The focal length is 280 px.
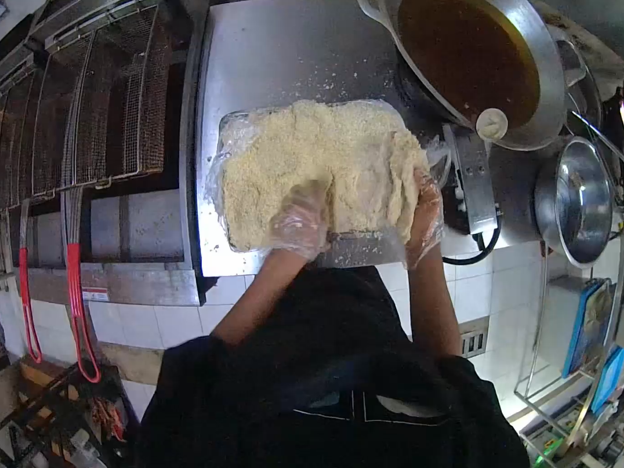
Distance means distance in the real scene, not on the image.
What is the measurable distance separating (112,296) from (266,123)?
52.7cm

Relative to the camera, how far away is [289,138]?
0.511 metres

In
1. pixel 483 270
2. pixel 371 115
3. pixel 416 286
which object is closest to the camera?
pixel 416 286

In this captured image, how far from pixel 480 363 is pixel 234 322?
1.816 m

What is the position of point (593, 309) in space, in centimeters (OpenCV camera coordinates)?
(179.3, 53.4, 105.3)

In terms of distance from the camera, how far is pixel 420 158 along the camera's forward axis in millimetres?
366

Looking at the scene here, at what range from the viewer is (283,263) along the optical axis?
1.408 feet

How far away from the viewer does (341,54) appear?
1.802 feet

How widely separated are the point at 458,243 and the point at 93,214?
95.4cm

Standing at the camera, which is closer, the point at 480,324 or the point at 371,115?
the point at 371,115

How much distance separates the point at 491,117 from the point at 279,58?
466 millimetres

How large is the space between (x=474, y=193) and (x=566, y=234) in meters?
0.482

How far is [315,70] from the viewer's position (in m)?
0.551

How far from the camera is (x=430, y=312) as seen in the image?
41.0cm

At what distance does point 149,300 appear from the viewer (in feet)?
1.734

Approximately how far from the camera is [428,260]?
0.414m

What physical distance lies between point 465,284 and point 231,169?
1498 mm

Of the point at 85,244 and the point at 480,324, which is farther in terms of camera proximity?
the point at 480,324

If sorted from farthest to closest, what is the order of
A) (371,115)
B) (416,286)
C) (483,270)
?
(483,270)
(371,115)
(416,286)

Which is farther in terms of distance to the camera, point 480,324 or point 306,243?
point 480,324

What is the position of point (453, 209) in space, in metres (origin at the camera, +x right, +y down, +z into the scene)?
(0.333, -0.054, 0.598)

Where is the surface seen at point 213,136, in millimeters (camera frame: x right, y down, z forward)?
(-218, -208, 554)

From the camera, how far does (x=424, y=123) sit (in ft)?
1.883
